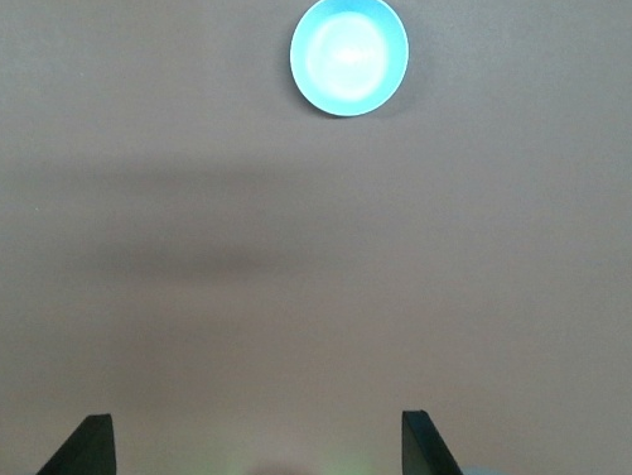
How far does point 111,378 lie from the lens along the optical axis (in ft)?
2.174

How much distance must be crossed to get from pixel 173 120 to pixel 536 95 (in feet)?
1.349

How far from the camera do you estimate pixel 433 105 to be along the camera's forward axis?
556 millimetres

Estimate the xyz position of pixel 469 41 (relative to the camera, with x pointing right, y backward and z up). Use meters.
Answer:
(0.166, -0.537, 0.213)

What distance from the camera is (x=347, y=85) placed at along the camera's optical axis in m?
0.548

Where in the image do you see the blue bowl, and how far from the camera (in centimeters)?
[347,53], 53.9 centimeters

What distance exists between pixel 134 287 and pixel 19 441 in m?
0.323

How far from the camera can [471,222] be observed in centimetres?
59.4

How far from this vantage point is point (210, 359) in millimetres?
652

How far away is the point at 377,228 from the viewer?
59.7cm

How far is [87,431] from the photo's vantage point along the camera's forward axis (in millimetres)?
130

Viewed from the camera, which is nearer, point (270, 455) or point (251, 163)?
point (251, 163)

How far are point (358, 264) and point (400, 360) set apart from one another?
146mm

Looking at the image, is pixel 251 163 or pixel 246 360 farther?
pixel 246 360

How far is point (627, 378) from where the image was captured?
0.650 metres

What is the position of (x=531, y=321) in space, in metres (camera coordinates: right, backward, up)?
(0.273, -0.629, -0.107)

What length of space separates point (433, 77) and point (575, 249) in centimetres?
27.0
